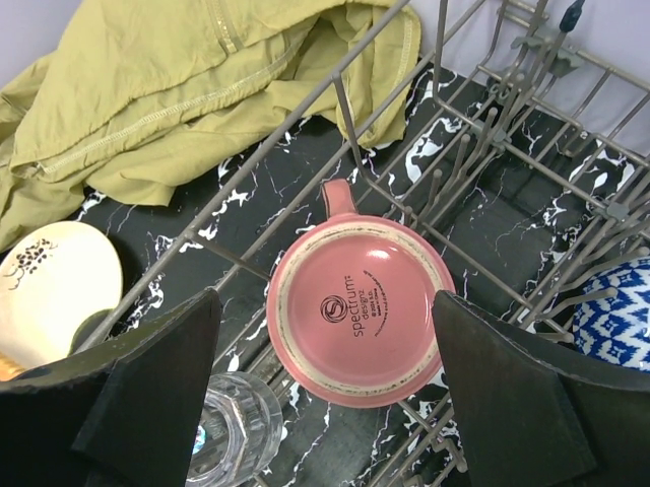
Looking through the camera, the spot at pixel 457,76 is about 36.9 cm away.
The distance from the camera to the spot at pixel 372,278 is 17.8 cm.
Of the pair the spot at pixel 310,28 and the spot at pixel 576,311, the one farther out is the spot at pixel 310,28.
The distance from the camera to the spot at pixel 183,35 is 36.5 cm.
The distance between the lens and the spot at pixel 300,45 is 37.9 cm.
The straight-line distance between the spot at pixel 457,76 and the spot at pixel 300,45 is 15.2 cm.
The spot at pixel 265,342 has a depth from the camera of 34.2 cm.
